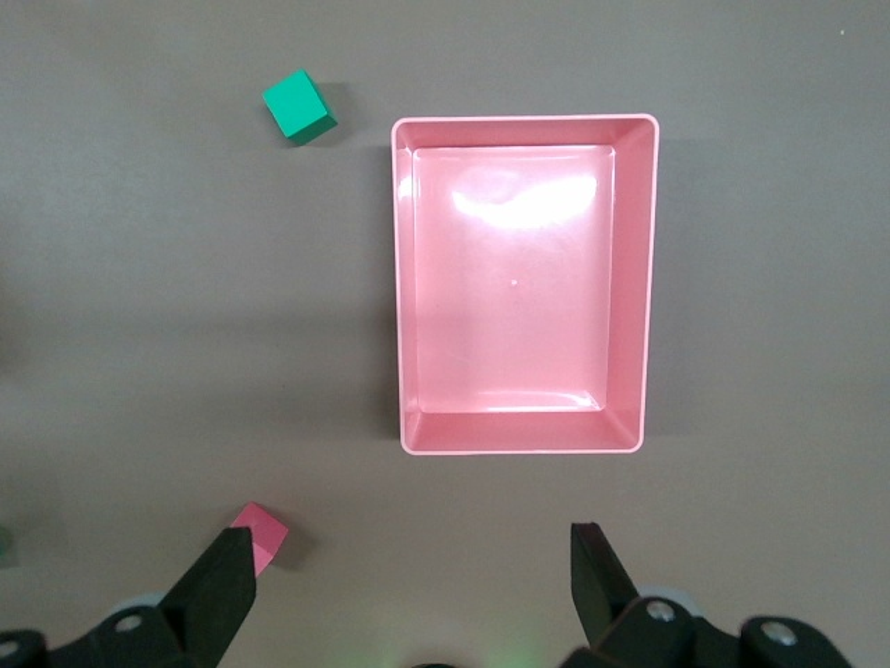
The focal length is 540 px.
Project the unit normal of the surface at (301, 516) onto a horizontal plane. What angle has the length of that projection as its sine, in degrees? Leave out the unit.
0
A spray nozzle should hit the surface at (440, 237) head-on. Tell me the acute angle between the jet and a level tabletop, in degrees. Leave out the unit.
89
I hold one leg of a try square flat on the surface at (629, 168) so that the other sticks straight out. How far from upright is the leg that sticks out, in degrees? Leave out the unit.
83
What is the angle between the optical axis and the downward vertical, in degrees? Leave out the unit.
11
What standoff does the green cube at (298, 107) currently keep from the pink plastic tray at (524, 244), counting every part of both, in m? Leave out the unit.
0.072
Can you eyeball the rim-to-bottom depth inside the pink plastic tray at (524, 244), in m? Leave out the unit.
0.089
